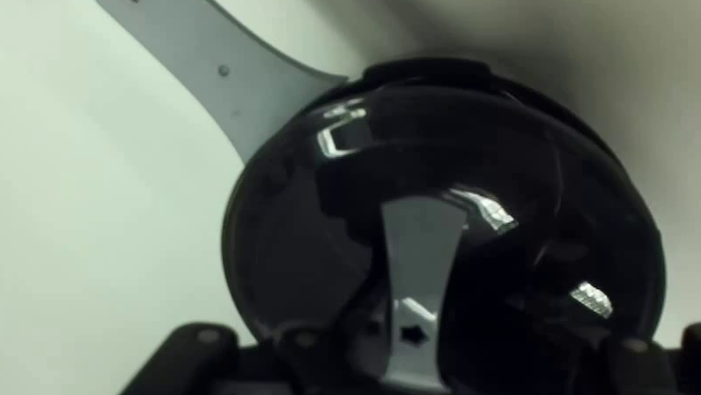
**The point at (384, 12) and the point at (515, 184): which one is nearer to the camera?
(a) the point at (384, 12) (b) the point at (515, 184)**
(b) the point at (515, 184)

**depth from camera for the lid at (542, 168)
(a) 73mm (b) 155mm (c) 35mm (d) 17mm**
(b) 155mm

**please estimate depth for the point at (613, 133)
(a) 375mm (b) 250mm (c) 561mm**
(b) 250mm

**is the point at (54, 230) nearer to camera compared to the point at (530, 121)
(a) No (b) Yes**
(a) No

